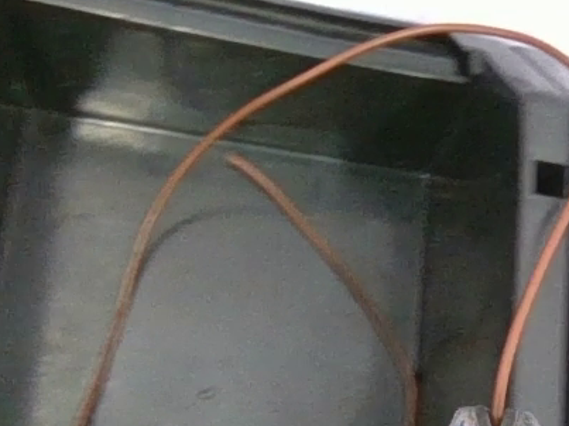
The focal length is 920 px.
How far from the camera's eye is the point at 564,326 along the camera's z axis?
0.509 feet

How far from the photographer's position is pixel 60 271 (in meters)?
0.231

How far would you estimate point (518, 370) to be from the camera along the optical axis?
151 millimetres

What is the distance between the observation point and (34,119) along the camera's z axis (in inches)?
9.44

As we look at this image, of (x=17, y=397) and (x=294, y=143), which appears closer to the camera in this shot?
(x=17, y=397)

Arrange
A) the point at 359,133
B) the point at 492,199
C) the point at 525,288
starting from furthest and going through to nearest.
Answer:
the point at 359,133, the point at 492,199, the point at 525,288

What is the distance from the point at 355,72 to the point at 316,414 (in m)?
0.082

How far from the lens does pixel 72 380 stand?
0.733 ft

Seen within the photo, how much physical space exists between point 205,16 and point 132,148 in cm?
4.4

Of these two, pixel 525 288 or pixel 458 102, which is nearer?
pixel 525 288

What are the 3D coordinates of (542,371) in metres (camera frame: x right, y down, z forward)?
(0.044, 0.027, 0.152)

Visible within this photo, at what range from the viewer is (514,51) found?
0.207m

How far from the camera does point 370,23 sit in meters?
0.218

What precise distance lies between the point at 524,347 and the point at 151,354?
10.3 centimetres

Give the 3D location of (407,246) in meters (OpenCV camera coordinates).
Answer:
(0.032, 0.009, 0.240)

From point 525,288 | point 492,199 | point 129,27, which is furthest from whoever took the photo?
point 129,27

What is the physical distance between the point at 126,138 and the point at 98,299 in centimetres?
4.1

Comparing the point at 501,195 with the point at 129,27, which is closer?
the point at 501,195

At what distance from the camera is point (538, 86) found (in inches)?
6.86

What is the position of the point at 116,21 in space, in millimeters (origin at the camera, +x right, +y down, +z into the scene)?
(-33, -39, 209)

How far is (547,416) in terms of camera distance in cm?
14.9

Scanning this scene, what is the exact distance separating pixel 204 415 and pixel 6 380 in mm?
43

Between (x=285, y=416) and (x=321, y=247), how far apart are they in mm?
44
